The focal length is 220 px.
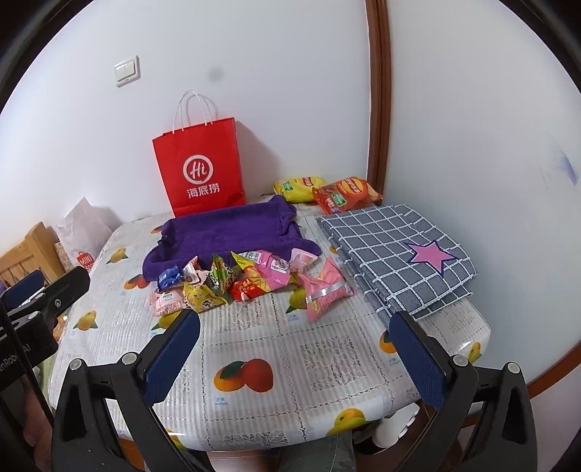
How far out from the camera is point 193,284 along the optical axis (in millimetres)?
365

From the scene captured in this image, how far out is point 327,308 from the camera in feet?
1.18

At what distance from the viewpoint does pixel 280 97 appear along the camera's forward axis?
57.2cm

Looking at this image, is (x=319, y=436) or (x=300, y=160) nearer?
(x=319, y=436)

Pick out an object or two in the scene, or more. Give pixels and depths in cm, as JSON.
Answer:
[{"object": "glossy fruit-print tablecloth", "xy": [276, 363], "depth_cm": 28.5}]

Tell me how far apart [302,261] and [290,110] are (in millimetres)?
489

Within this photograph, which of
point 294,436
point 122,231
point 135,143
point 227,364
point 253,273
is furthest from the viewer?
point 122,231

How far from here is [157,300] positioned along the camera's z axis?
0.36 meters

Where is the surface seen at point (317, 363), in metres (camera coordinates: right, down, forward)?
(0.031, 0.162, 0.283)

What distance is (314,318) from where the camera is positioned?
339 millimetres

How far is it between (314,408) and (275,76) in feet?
2.54

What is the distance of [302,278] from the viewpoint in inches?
14.36

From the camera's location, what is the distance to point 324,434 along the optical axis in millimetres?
207

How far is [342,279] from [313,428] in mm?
230

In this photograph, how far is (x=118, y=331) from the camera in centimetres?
30.9

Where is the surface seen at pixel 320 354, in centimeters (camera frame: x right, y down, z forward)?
(3.7, 15.3, 29.5)

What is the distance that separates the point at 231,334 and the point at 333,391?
0.17 metres

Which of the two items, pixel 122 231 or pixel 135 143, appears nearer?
pixel 135 143
